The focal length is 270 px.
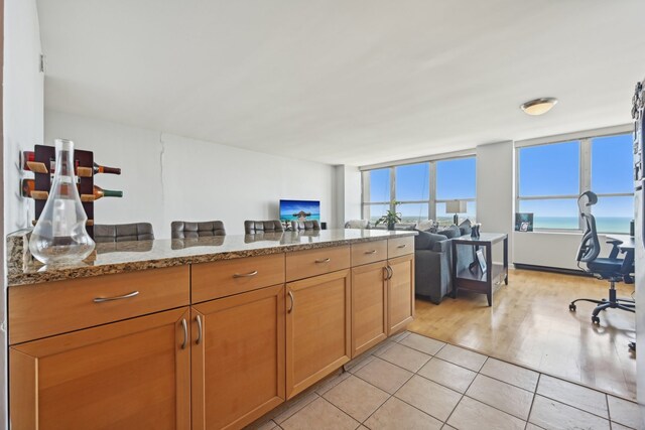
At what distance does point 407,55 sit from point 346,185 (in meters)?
5.58

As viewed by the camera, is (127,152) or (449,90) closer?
(449,90)

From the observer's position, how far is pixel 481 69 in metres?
2.54

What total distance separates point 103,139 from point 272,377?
459 centimetres

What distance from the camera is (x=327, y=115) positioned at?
3.79 m

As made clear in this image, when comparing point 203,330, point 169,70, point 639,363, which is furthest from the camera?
point 169,70

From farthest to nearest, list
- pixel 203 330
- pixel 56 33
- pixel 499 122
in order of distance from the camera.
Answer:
1. pixel 499 122
2. pixel 56 33
3. pixel 203 330

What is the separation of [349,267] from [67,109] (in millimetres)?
4430

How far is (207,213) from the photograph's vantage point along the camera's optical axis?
530 centimetres

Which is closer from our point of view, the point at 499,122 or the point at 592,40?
the point at 592,40

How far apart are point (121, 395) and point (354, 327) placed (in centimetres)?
123

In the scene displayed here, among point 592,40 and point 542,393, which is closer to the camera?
point 542,393

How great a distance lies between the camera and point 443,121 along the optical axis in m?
4.02

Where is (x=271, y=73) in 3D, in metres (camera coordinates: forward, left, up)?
(2.65, 0.50, 1.39)

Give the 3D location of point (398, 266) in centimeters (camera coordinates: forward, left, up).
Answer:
(215, -61, -41)

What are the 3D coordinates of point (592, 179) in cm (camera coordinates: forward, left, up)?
(463, -461, 60)

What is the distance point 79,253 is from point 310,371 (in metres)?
1.20

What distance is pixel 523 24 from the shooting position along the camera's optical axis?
6.33ft

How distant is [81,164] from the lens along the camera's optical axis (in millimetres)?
1425

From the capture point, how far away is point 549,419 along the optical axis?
4.54ft

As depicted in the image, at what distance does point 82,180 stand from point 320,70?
2.09m

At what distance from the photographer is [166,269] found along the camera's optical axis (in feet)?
3.19

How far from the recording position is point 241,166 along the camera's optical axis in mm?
5867
